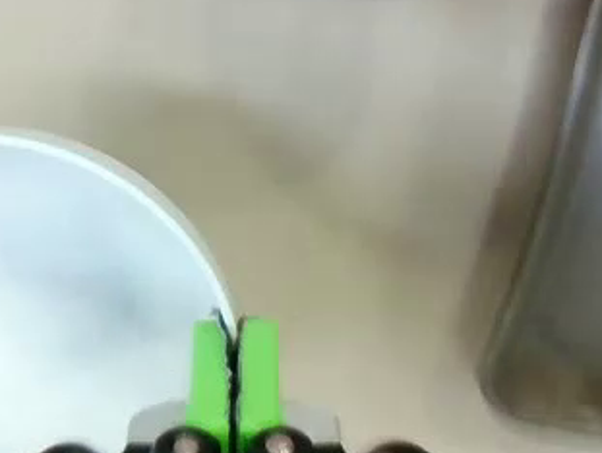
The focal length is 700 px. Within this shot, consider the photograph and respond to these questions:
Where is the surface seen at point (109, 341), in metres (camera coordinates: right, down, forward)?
(-0.049, 0.031, 0.176)

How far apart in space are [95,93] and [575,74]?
0.548 ft

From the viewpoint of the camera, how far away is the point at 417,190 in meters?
0.240

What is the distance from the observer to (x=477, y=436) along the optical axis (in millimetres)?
269

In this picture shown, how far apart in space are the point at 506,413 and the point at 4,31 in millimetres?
229

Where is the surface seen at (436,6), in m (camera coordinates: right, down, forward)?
(0.045, -0.071, 0.219)

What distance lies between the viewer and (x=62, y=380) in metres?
0.180

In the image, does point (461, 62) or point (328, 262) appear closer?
point (461, 62)

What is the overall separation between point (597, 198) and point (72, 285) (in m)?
0.174

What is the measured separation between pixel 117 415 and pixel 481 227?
13.7 cm

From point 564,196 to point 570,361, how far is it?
0.215 ft

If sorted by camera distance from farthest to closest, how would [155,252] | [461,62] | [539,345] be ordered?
[539,345] > [461,62] > [155,252]

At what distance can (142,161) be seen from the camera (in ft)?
0.813

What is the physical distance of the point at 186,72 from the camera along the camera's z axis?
9.28 inches

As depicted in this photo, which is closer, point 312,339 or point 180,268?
point 180,268

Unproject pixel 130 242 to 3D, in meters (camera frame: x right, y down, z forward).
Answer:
(-0.040, 0.004, 0.164)

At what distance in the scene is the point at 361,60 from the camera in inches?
8.99

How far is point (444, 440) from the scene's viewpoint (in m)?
0.271

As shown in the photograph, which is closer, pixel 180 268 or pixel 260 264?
pixel 180 268

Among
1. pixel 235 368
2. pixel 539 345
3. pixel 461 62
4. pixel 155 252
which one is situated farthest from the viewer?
pixel 539 345

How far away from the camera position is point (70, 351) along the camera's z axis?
0.178m

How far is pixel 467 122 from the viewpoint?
9.08 inches

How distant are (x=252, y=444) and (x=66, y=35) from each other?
0.179m
